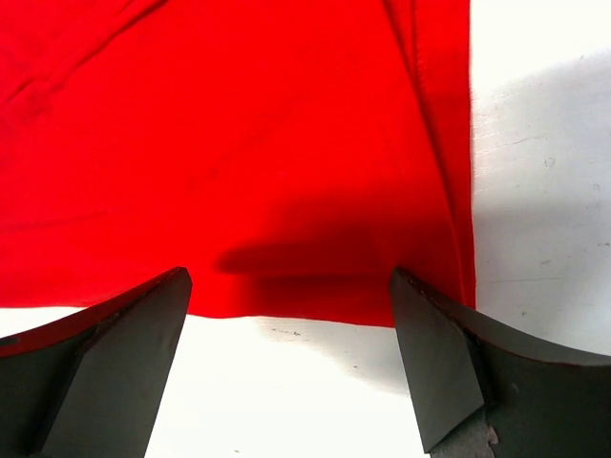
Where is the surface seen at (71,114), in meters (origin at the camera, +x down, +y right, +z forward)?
(-0.061, -0.119, 0.188)

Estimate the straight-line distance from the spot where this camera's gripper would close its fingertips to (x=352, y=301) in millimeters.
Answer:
35

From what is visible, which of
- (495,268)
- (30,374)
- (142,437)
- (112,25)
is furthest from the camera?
(112,25)

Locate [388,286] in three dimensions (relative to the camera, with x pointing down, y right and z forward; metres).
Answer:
(0.022, 0.034, 0.156)

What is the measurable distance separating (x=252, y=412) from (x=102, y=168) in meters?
0.17

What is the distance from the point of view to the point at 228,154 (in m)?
0.16

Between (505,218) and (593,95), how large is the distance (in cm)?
4.2

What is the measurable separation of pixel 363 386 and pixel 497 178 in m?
0.12

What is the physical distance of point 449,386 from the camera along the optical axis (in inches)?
3.57

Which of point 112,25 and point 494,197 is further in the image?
point 112,25

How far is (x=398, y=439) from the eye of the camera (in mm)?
191

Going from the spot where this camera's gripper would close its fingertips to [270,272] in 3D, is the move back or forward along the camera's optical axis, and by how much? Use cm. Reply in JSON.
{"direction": "forward", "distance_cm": 2.8}

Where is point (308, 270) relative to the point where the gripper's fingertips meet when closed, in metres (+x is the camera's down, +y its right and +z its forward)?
(0.000, 0.008, 0.019)

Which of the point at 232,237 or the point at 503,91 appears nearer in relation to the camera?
the point at 503,91

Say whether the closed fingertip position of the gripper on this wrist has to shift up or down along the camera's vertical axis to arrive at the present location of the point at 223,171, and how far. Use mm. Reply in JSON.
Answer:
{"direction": "up", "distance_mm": 45}

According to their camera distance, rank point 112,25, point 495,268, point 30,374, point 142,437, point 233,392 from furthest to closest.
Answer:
point 233,392 > point 112,25 > point 495,268 > point 142,437 > point 30,374

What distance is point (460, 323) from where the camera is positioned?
8.9cm

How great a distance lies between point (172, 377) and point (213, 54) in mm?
203

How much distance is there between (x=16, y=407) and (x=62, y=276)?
0.23 m

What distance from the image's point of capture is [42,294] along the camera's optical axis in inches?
10.80

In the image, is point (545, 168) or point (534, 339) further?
point (545, 168)

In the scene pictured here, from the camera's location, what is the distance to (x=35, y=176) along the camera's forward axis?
21.9 centimetres

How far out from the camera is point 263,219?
16.7cm

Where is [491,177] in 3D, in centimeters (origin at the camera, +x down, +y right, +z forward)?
(-1.9, 6.1, 12.2)

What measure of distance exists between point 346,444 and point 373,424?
1.11 inches

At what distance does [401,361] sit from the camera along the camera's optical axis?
169 millimetres

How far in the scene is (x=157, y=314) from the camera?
11.5 centimetres
